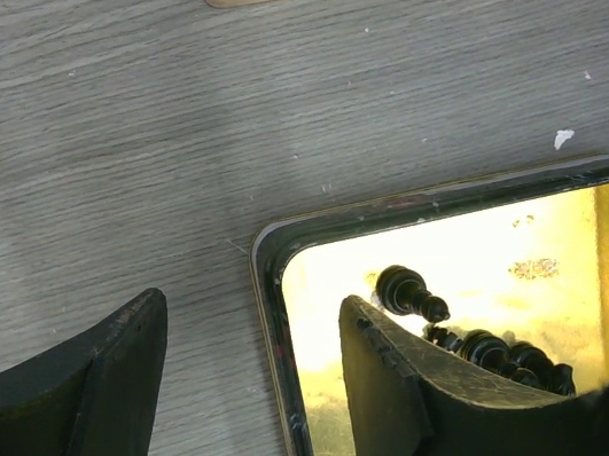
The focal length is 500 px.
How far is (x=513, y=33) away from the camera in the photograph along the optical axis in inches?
8.34

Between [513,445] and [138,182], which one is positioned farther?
[138,182]

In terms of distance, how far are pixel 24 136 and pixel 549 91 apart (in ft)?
0.690

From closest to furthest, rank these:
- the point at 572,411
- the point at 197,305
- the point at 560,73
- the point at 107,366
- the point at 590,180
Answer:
the point at 572,411 < the point at 107,366 < the point at 590,180 < the point at 197,305 < the point at 560,73

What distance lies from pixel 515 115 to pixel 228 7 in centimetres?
12.5

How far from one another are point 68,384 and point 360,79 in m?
0.161

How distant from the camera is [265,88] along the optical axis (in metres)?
0.191

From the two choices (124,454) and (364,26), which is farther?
(364,26)

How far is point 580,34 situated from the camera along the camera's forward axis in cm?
21.9

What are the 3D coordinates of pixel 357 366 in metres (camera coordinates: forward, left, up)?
(0.119, -0.012, -0.033)

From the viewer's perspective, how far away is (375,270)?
0.674 feet

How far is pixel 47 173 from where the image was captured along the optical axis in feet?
0.575

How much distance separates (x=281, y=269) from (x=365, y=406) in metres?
0.048

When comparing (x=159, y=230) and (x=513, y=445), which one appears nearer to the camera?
(x=513, y=445)

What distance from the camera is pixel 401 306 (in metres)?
0.199

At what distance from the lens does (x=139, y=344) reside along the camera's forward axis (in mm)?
111

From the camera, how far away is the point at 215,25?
7.24 inches

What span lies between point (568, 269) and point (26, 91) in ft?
0.758

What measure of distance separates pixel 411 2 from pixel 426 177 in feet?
0.224

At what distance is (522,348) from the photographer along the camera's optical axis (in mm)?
215

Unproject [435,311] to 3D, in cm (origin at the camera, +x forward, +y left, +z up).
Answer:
(18.4, -4.7, -3.0)

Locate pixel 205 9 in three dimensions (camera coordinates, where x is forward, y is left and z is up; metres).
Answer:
(0.182, 0.037, 0.080)

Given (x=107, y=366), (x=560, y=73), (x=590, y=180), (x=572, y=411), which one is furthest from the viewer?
(x=560, y=73)
